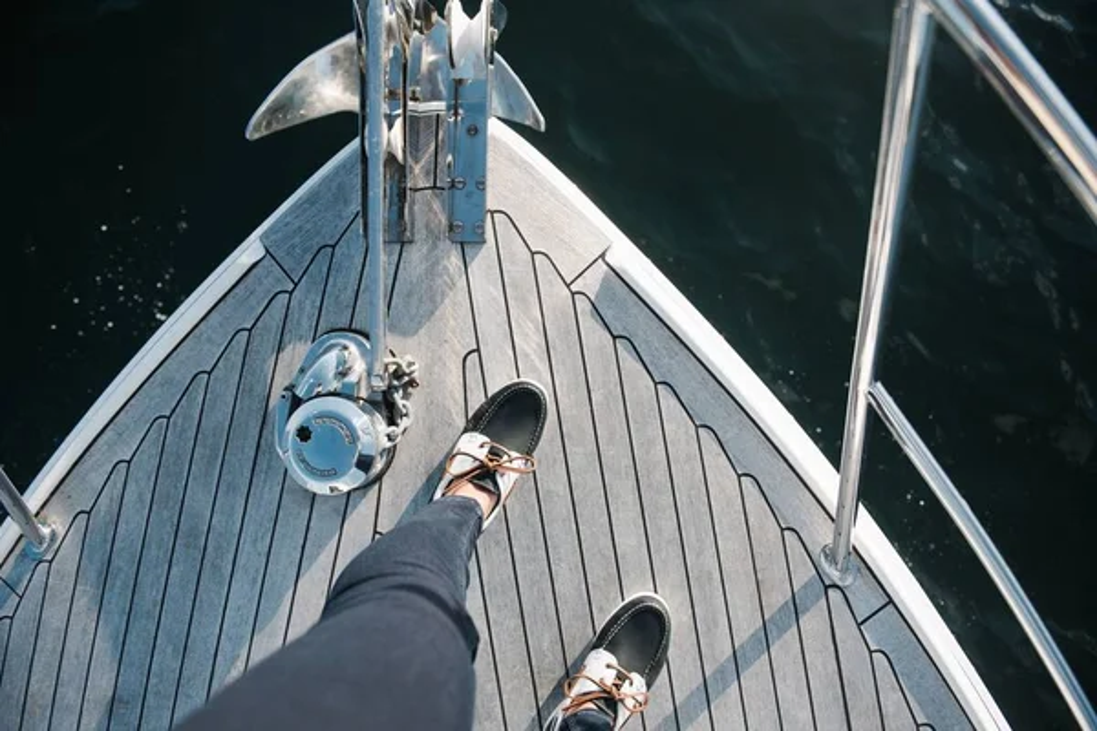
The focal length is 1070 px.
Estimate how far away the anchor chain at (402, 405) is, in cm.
195.8
